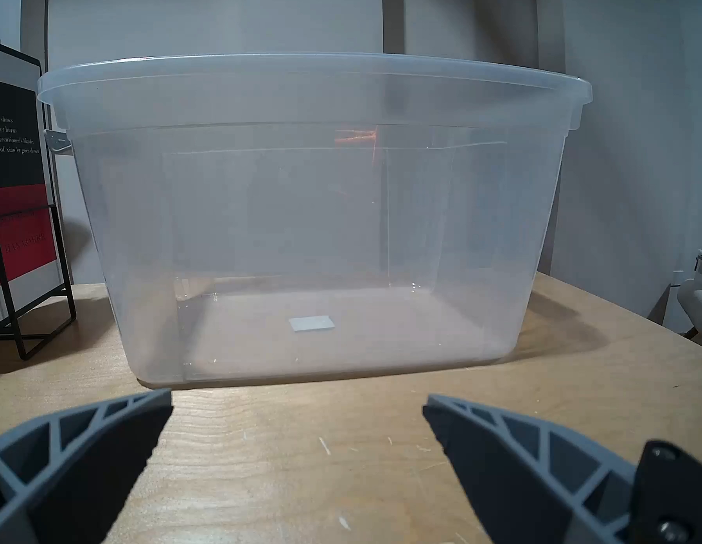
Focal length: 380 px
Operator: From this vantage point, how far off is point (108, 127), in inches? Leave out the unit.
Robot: 8.0
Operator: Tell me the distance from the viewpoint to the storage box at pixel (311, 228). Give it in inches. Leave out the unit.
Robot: 10.0
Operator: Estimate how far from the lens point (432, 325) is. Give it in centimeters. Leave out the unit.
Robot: 30.5
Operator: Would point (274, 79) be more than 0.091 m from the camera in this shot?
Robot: yes
